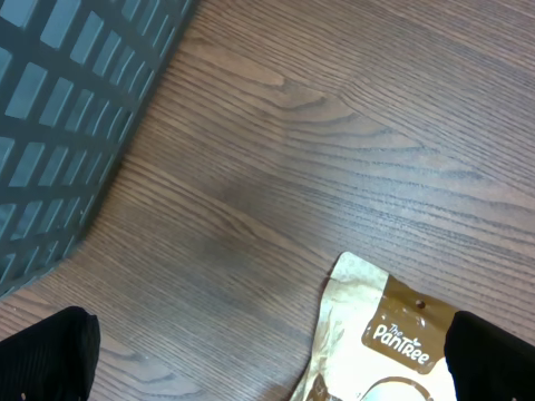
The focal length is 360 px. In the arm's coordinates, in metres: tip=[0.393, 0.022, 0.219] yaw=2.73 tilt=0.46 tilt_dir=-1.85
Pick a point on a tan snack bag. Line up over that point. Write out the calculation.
Tan snack bag: at (383, 323)
Spot straight below the gripper: (281, 240)
Offset right in the picture ≈ 0.084 m
Offset up in the picture ≈ -0.064 m
Picture right, in the arm's axes = (cos(yaw), sin(yaw)) = (cos(2.73), sin(2.73)) = (-0.916, 0.400)
Picture up, in the arm's axes = (-sin(yaw), cos(yaw)) = (-0.400, -0.916)
Move = offset right × picture right + offset up × picture up = 0.084 × (-0.916, 0.400) + (-0.064) × (-0.400, -0.916) = (-0.051, 0.092) m
Target = tip + move = (0.393, 0.022) + (-0.051, 0.092) = (0.342, 0.114) m
Distance to move = √((-0.051)² + 0.092²) = 0.105 m
Lined up already (within 0.02 m)? 0.105 ≥ 0.02, so no
